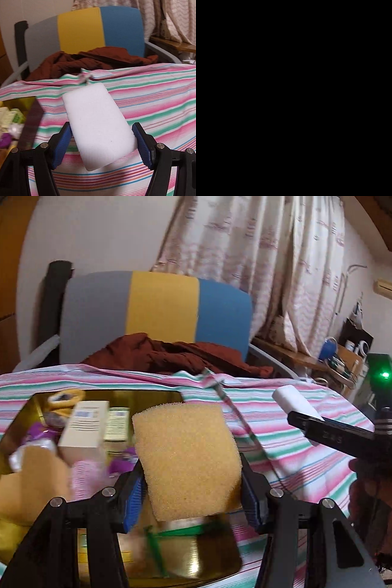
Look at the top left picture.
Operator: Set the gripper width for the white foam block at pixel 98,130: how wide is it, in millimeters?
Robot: 57 mm
